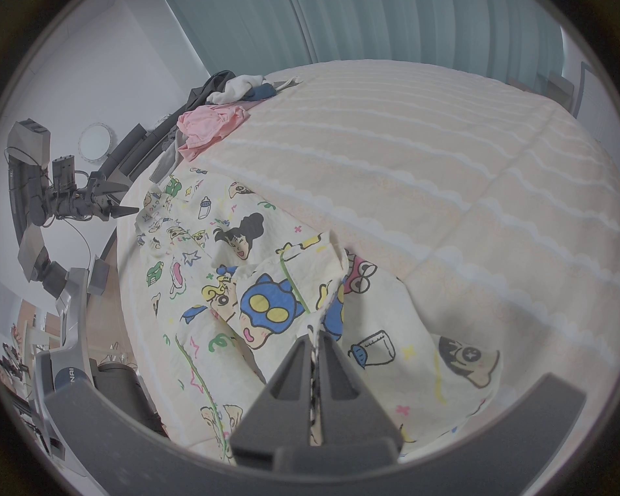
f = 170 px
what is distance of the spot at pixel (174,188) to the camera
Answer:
around 29.2 cm
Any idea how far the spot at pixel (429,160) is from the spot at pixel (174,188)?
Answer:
around 45.9 cm
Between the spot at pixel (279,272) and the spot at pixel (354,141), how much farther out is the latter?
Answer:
around 10.2 cm
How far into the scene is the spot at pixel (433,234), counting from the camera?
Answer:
around 13.2 cm
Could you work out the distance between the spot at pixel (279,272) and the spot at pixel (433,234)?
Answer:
around 13.7 cm
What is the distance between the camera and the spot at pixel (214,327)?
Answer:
around 11.6 cm
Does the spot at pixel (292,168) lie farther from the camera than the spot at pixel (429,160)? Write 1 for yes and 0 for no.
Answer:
1
